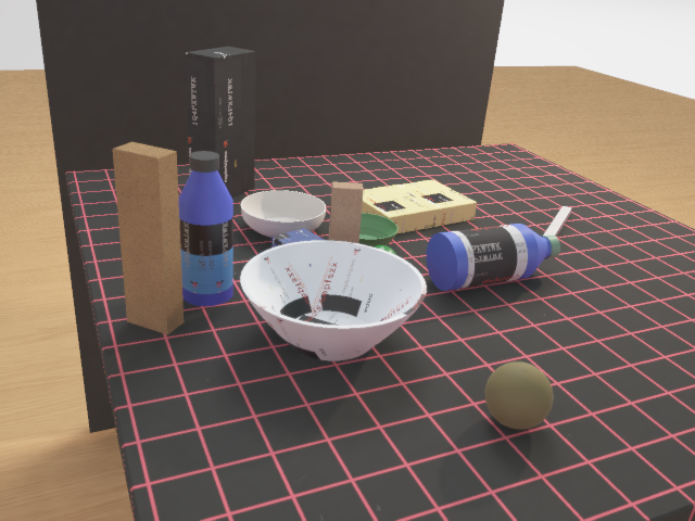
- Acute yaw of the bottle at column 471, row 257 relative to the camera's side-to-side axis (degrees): 24
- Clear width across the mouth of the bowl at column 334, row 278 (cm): 17.4
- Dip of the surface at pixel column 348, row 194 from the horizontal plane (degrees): 88
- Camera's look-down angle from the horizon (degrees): 26
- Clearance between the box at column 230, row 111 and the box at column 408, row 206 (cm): 16.0
